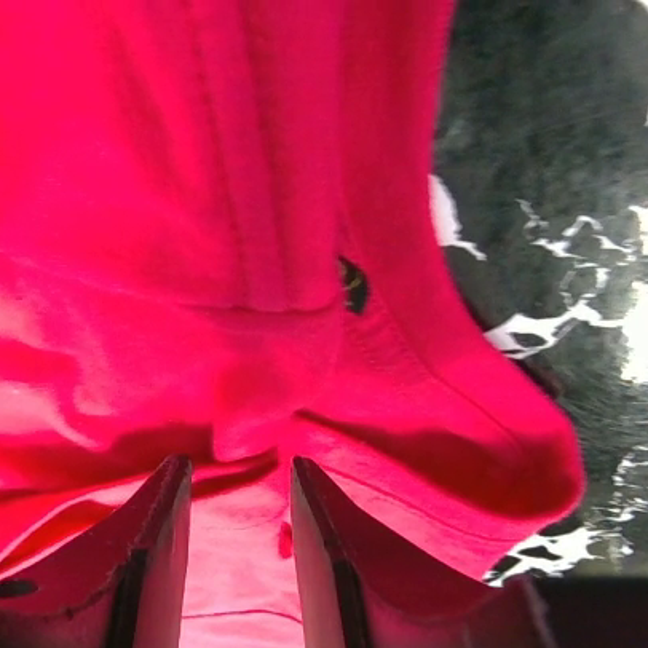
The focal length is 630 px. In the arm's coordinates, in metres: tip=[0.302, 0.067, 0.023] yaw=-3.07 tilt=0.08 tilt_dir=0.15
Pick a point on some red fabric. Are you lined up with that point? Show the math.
Red fabric: pixel (39, 232)
Going straight down, the gripper lands at: (240, 454)
Error right in the picture: about -0.031 m
Error up in the picture: about 0.065 m
Picture right, in the arm's axes = (cos(yaw), sin(yaw)) = (cos(-3.07), sin(-3.07)) = (-0.997, -0.072)
Picture up, in the arm's axes = (-sin(yaw), cos(yaw)) = (0.072, -0.997)
Move = error right * picture right + error up * picture up = -0.031 * (-0.997, -0.072) + 0.065 * (0.072, -0.997) = (0.036, -0.063) m
Target = tip + move = (0.302, 0.067) + (0.036, -0.063) = (0.338, 0.004) m
Distance to move = sqrt(0.036^2 + (-0.063)^2) = 0.073 m
Lined up (within 0.02 m)? 0.073 >= 0.02, so no
